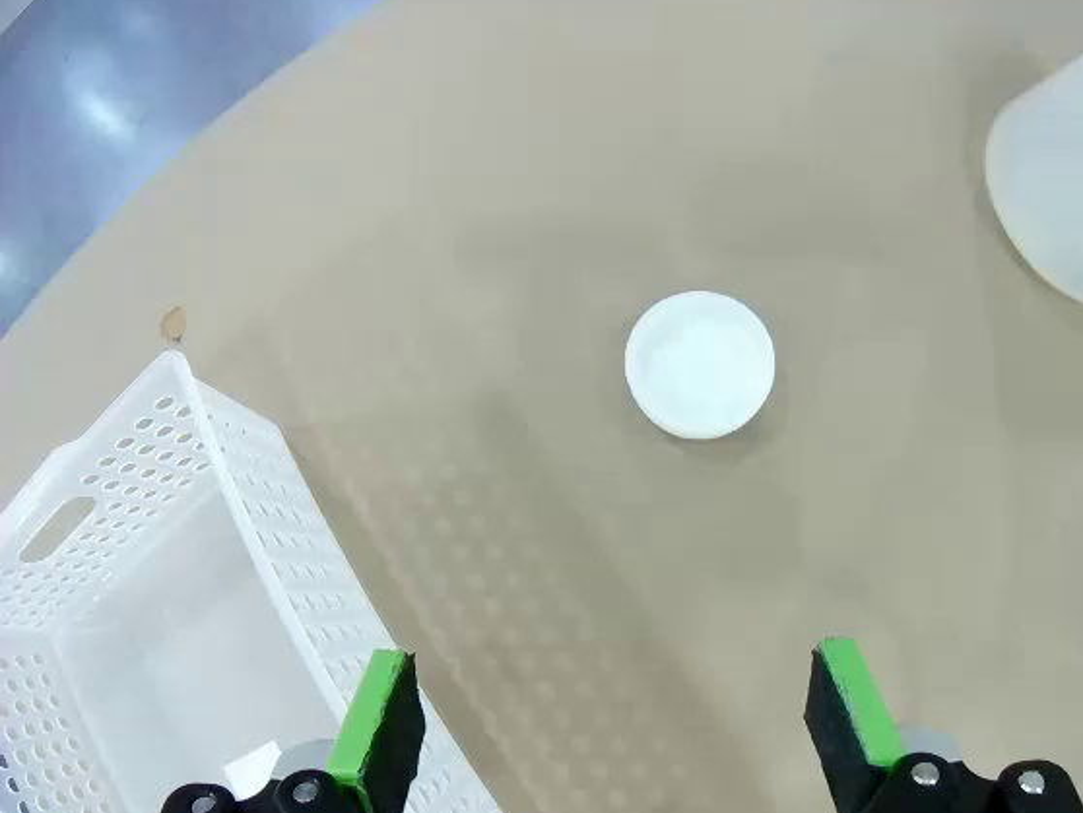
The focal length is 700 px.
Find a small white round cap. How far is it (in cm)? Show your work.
Pixel: (699, 367)
Edge pixels: (625, 365), (775, 365)
Apparent size = 775 − 625 = 150 px
True size ≈ 5.4 cm
Depth = focal length × true size ÷ apparent size = 700 × 5.4 ÷ 150 = 25.2 cm
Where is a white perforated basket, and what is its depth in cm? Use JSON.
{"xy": [117, 573], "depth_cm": 26.7}
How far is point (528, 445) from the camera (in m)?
0.261
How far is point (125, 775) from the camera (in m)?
0.258
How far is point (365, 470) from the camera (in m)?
0.265
